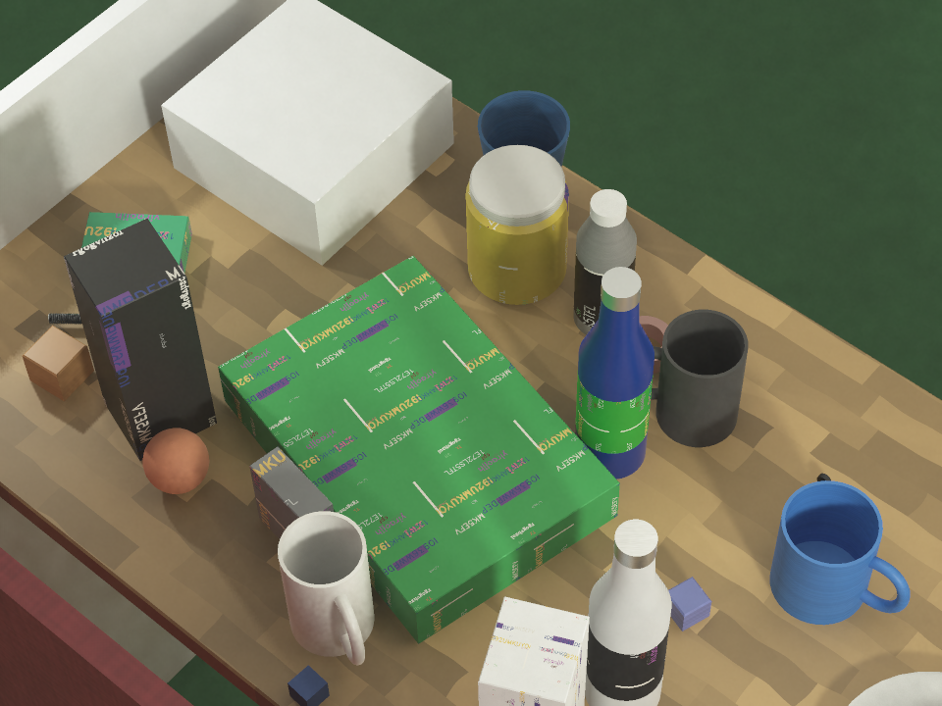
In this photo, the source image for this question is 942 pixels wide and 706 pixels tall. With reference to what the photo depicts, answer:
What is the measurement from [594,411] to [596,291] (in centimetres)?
14.4

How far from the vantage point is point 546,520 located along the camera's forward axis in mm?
1678

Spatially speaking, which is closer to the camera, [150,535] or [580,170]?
[150,535]

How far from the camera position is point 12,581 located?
129.7 cm

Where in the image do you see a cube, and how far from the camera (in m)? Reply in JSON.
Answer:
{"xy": [689, 604], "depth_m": 1.661}

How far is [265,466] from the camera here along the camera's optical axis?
1.678m

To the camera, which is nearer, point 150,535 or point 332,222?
point 150,535

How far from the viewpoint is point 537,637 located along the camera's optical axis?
1.464 m

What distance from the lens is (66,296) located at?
1883 mm

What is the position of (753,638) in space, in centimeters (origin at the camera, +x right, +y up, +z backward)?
(22.4, -22.7, -167.2)

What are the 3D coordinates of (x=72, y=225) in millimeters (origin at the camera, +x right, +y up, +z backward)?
(-365, 117, -1931)

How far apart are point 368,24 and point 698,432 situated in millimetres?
1738

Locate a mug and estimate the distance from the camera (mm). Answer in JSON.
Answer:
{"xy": [334, 605], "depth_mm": 1603}

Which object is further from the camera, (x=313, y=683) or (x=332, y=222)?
(x=332, y=222)

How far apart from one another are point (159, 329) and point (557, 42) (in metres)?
1.769

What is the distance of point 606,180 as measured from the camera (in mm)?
3157

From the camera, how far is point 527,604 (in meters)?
1.479

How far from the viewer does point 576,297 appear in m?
1.824

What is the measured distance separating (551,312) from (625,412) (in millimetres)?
208
